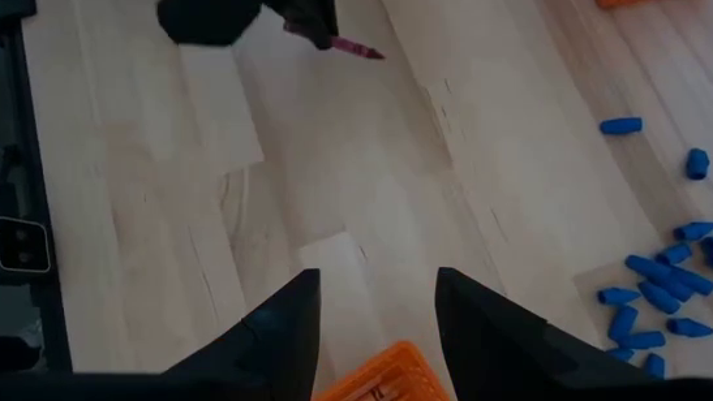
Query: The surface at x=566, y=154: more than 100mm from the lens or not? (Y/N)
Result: Y.
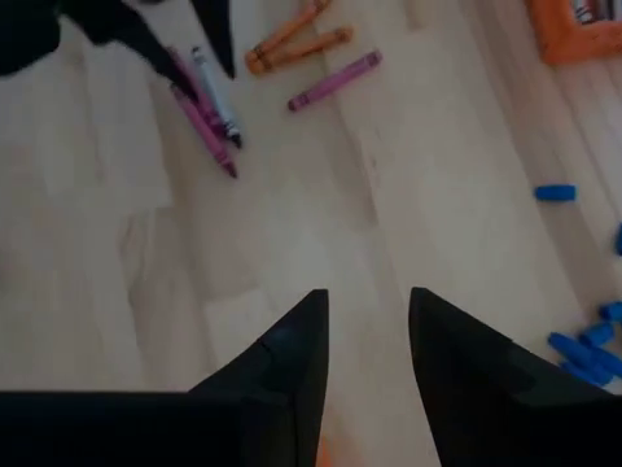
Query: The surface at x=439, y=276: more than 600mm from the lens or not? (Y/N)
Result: N.
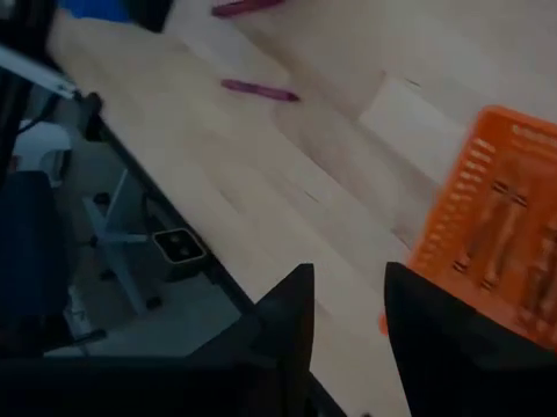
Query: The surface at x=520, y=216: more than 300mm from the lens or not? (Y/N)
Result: N.
